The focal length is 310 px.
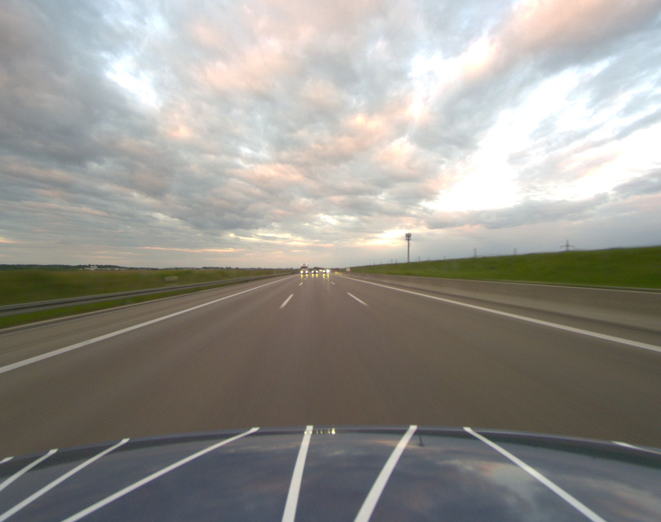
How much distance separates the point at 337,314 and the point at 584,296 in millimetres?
6913

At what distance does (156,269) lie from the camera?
2434cm

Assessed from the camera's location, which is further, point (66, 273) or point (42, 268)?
point (66, 273)

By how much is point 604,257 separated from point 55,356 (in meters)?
46.7

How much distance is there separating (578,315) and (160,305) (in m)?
16.5

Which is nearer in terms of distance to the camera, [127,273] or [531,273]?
[127,273]

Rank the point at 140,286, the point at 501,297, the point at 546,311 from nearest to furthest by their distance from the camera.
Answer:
the point at 546,311, the point at 501,297, the point at 140,286

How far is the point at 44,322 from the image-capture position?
969 centimetres

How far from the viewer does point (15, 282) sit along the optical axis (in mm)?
11949

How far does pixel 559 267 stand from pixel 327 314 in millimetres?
39844

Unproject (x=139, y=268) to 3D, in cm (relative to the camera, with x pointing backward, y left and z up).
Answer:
(-2135, 1397, -58)

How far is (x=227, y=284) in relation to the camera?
104ft

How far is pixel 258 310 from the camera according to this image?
12.8 metres

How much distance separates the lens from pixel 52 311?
938cm

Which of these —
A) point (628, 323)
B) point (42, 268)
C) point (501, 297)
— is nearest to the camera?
point (628, 323)

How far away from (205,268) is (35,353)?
96.1 feet

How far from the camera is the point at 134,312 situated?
41.5ft

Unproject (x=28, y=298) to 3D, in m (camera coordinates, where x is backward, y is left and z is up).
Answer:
(-11.50, 12.22, -1.50)

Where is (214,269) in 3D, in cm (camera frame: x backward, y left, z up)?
(-3936, 1548, -111)

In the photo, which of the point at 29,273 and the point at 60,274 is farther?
the point at 60,274

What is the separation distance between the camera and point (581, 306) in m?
8.58

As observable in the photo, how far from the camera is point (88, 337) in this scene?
25.4 feet

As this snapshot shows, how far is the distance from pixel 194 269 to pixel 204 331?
2557cm
